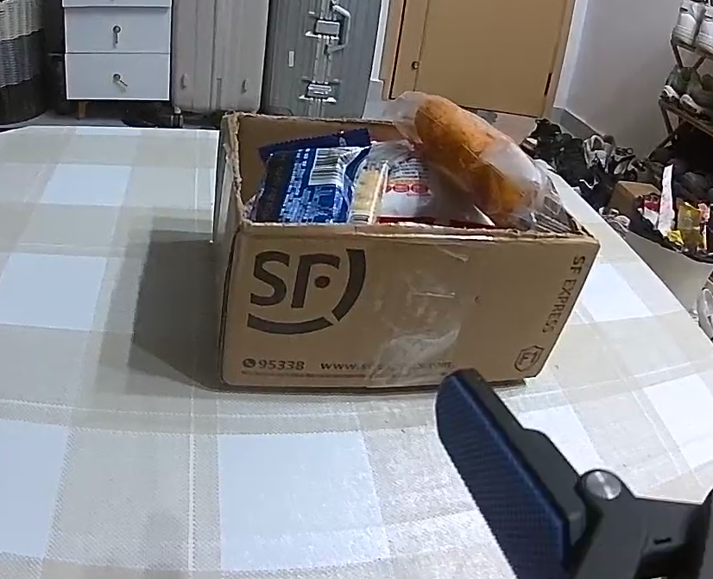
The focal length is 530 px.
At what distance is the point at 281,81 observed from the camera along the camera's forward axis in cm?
163.9

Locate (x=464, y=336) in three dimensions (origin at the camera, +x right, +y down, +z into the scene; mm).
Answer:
(60, 26, 289)

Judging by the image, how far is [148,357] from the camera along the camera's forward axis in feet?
0.94

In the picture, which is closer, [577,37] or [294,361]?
[294,361]

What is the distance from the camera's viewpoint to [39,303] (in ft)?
0.97

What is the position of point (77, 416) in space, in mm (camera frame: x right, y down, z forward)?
(-139, 70, 242)

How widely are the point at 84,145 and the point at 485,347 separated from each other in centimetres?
44.0

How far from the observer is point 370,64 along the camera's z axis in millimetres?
1692

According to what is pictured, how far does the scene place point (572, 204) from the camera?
58.6 centimetres

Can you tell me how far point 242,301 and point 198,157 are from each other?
1.026ft

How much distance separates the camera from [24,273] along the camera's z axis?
1.031 feet

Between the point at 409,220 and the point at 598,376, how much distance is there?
7.38 inches

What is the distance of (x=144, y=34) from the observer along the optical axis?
4.705ft

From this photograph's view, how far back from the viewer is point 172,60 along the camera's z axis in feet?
4.97

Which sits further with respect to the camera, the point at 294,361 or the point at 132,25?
the point at 132,25

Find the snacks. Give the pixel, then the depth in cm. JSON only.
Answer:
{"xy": [401, 179], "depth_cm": 30.7}

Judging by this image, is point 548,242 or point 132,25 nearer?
point 548,242

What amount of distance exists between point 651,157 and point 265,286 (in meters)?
2.00
